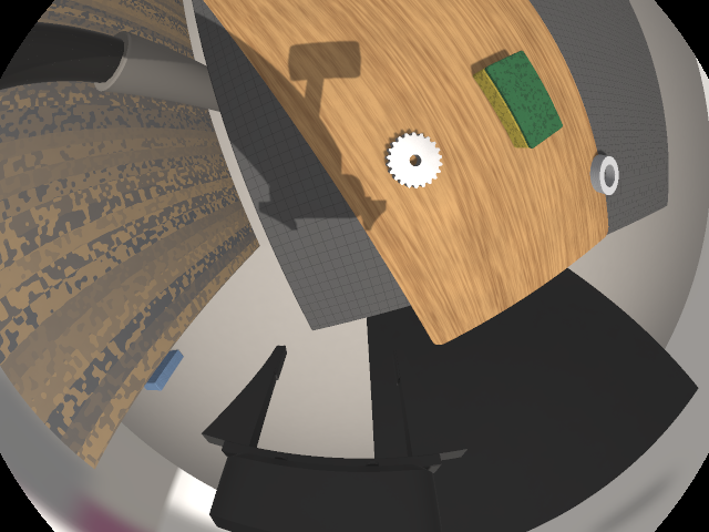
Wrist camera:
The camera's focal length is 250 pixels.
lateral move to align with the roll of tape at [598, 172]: 32.6 cm right
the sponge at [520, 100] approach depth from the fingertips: 10.4 cm
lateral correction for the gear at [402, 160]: right
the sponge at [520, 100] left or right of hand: right
